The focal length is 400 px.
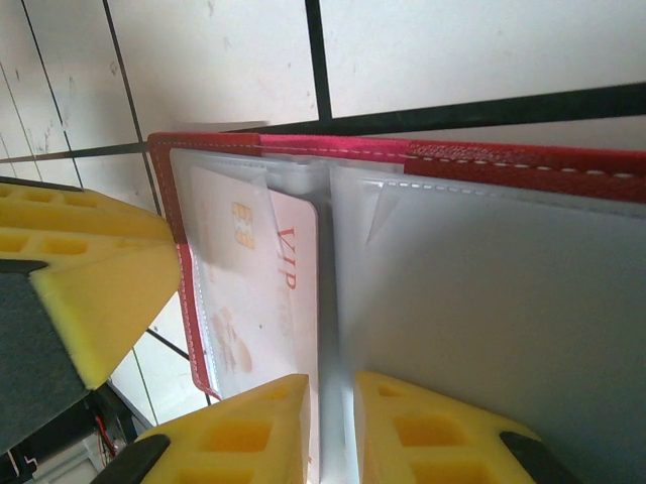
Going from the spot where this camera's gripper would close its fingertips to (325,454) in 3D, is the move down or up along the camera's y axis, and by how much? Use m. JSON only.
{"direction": "down", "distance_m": 0.020}

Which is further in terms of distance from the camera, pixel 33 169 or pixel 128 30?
pixel 33 169

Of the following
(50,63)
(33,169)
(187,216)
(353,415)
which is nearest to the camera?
(353,415)

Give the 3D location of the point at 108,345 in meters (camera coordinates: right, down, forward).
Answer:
(-0.055, 0.025, 0.102)

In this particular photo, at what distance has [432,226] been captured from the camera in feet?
0.221

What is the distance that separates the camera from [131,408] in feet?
1.091

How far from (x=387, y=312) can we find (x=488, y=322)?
2.0cm

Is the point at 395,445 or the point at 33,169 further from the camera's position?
the point at 33,169

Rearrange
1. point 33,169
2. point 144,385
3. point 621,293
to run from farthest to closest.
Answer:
point 33,169 → point 144,385 → point 621,293

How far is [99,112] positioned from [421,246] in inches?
6.57

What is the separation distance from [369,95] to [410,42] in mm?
12

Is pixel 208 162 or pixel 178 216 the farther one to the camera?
pixel 178 216

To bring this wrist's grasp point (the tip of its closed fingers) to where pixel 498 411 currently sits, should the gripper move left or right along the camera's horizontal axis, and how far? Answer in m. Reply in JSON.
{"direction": "right", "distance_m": 0.029}

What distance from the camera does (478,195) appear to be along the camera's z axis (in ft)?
0.200

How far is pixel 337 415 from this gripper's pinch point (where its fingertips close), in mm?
12

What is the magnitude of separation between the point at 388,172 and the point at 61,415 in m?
0.429

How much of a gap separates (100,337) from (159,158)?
5.9cm

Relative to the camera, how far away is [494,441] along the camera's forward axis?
0.060 m

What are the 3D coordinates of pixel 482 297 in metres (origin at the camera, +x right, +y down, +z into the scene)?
(0.026, 0.008, 0.065)

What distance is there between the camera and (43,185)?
0.134m

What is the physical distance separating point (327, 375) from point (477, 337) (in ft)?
0.137

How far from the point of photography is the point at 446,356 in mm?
73

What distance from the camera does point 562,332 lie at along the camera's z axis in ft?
0.190

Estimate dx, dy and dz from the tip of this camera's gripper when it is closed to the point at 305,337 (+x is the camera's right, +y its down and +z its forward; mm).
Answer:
(-6, -12, 3)

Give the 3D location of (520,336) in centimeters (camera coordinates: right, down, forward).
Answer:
(3.1, 1.4, 6.3)

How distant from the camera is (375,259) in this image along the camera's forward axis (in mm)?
77

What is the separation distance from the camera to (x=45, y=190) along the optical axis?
0.130 metres
